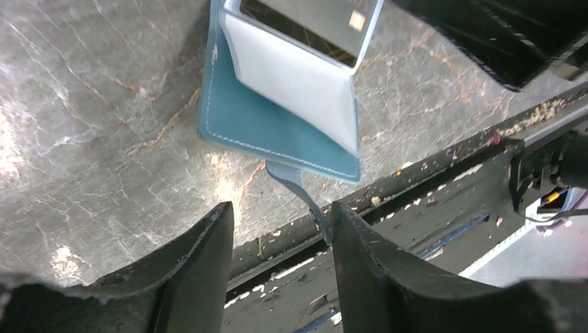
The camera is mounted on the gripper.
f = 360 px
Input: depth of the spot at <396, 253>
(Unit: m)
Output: 0.093 meters.
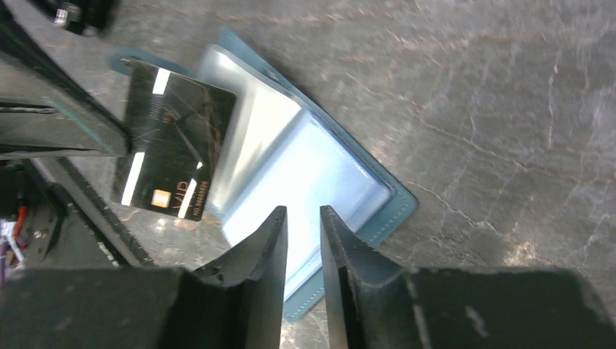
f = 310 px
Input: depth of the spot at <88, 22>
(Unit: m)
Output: 0.301 meters.
